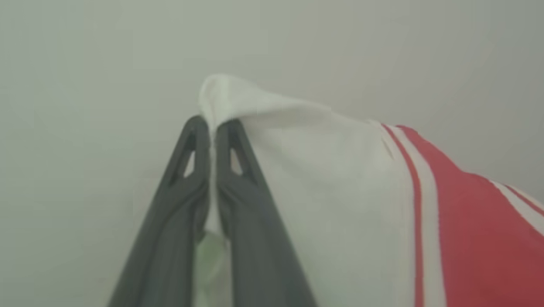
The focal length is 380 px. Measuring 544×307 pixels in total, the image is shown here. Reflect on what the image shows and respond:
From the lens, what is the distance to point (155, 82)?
251 mm

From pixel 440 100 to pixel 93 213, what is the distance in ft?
0.903

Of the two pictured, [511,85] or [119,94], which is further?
[511,85]

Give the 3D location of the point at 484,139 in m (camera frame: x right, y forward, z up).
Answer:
(0.169, 0.320, 0.012)

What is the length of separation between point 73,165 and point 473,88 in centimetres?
30.5

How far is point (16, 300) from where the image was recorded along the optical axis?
0.951 feet

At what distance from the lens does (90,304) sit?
0.996 feet

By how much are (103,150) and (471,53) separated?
281mm

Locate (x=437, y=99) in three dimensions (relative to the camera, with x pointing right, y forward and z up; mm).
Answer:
(125, 299, 42)

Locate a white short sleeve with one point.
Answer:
(325, 204)

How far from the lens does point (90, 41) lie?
23.2cm

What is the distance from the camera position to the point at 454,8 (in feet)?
0.914

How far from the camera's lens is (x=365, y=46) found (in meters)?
0.272

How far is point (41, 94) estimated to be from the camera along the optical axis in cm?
23.8

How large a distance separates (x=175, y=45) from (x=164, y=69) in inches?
0.72

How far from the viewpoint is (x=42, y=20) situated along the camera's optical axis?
221 mm

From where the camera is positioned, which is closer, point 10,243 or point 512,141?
point 10,243
